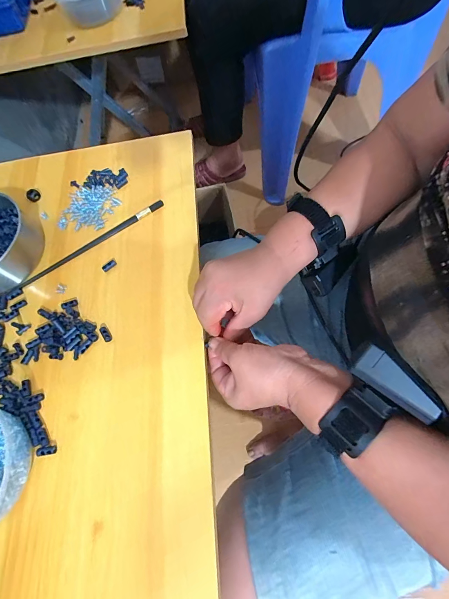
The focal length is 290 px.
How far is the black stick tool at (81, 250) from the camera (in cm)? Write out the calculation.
Edges: (19, 288), (162, 202)
True size across the view ≈ 21.8 cm
Size in the image = sqrt((162 - 19)^2 + (288 - 202)^2) = 167 px
Distance from the camera = focal length * true size / size in the image = 290 * 21.8 / 167 = 37.9 cm
